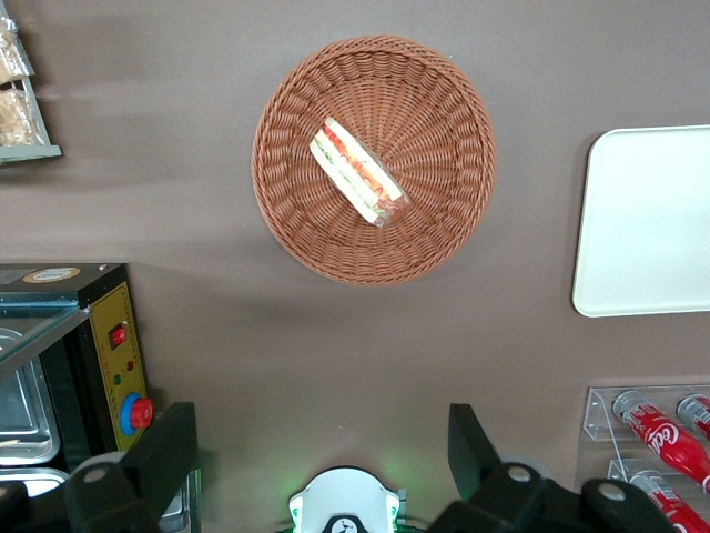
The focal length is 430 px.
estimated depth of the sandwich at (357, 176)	477mm
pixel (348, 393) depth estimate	677mm
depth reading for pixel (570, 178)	580mm
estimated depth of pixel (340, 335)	645mm
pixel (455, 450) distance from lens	136mm
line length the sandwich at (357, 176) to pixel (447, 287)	235mm
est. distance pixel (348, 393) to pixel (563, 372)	338mm
